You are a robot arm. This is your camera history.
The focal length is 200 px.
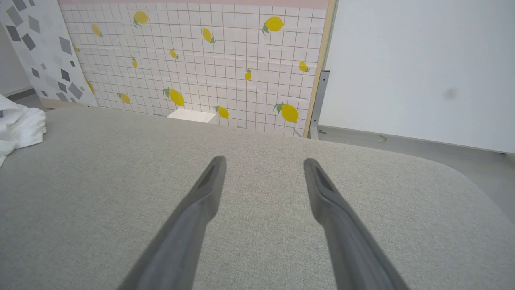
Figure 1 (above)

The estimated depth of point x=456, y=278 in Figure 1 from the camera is 7.7 inches.
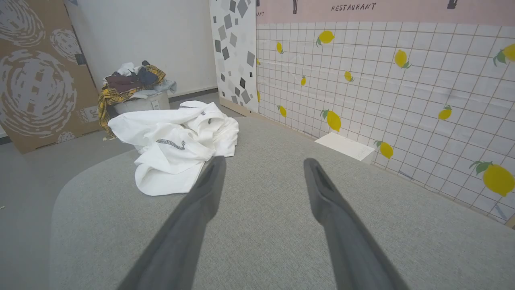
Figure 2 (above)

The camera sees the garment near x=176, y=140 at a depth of 15.4 inches.
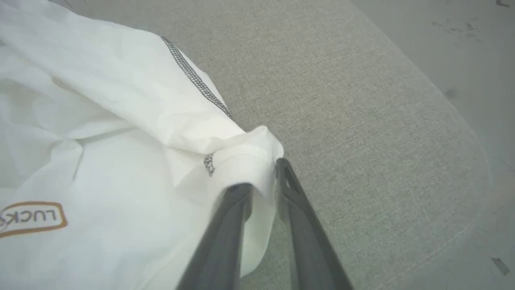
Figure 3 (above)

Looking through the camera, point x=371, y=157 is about 6.4 inches away.
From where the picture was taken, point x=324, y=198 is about 5.9 inches away.
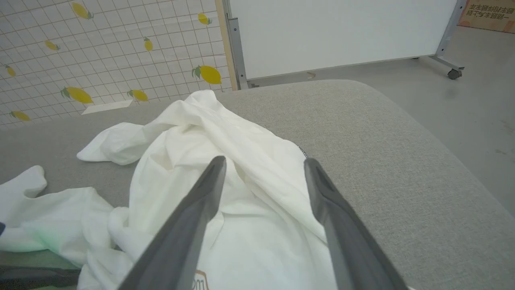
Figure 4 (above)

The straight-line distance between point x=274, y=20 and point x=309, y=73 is 14.1 inches.
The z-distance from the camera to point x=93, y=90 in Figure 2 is 51.7 inches.
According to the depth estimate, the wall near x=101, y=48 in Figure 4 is 29.3 inches from the camera.
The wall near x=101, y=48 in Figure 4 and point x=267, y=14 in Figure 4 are 27.8 inches apart.
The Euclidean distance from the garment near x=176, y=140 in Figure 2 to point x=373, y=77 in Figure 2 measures 29.9 inches.
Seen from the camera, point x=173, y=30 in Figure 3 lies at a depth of 9.0 inches.
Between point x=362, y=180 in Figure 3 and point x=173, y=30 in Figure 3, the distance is 10.0 inches.
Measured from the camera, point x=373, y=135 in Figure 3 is 6.6 inches away.
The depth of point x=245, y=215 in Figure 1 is 10.0 inches.
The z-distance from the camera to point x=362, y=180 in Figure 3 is 6.2 inches.
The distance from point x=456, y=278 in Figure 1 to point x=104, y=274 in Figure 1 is 14.4 inches.
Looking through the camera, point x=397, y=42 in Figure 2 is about 26.1 inches away.
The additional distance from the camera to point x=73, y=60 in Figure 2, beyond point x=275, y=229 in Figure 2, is 36.2 inches.
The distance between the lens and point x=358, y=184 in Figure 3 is 6.2 inches.
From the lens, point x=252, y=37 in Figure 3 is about 8.5 inches away.
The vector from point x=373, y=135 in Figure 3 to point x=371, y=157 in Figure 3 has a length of 0.8 inches.
